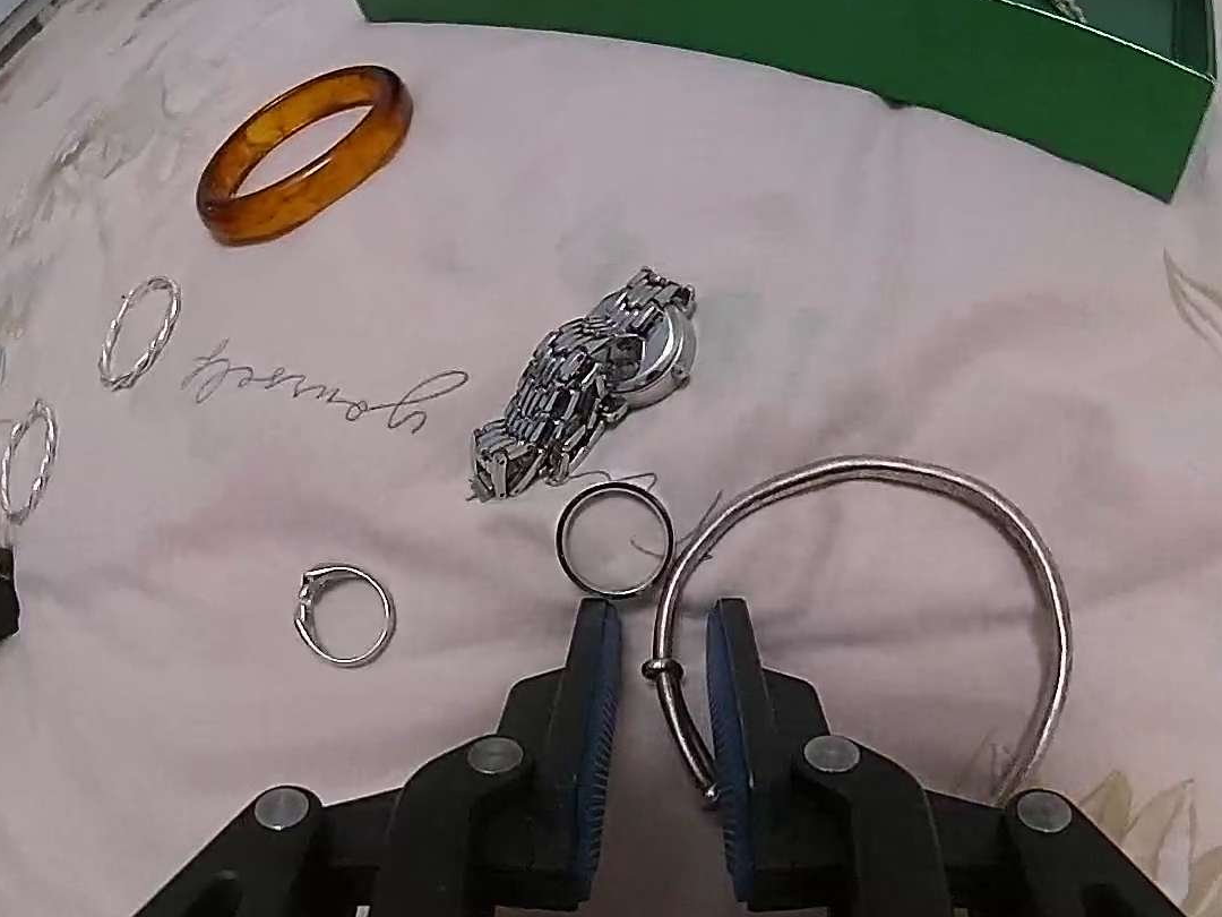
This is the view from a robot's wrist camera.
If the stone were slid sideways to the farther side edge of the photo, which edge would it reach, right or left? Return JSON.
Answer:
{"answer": "right"}
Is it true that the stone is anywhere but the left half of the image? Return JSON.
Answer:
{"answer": "no"}
